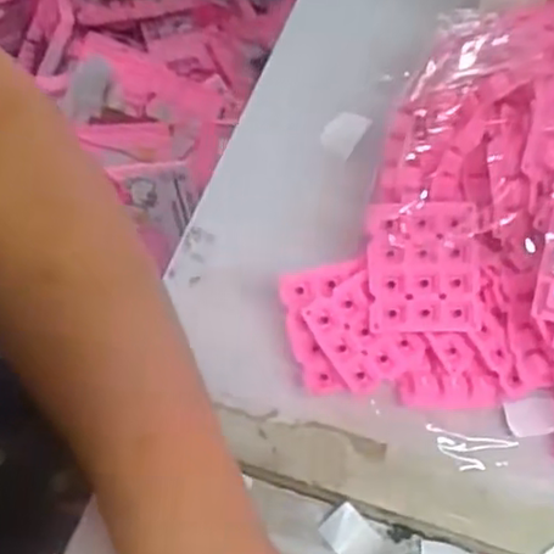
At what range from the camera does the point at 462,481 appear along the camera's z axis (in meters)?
0.358

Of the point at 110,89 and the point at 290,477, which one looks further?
the point at 110,89

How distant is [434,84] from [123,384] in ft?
0.651

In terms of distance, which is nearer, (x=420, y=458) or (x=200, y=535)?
(x=200, y=535)

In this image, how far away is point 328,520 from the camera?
366mm

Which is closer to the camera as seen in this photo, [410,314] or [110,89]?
[410,314]

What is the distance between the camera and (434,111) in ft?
1.228

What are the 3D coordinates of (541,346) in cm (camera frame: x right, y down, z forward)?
(12.2, 3.2, 36.0)

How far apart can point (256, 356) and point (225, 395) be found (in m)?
0.026

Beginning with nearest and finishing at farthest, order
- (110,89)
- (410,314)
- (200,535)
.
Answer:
(200,535)
(410,314)
(110,89)

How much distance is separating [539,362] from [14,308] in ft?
0.750

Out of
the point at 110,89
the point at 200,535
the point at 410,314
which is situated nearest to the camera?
the point at 200,535

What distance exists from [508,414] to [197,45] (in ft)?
2.726

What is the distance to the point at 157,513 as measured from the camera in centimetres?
27.8

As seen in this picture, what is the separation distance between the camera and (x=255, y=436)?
0.373 meters

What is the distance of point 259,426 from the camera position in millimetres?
375

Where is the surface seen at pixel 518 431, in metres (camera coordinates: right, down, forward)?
(0.116, 0.074, 0.370)

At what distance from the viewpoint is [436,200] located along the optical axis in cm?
37.8

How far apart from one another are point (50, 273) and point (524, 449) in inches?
8.81

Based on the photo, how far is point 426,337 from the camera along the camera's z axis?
37.3 cm

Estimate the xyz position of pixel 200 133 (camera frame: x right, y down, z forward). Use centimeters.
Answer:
(-7.9, -14.9, 89.2)

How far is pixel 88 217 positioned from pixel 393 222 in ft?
0.435

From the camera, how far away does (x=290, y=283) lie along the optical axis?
14.90 inches
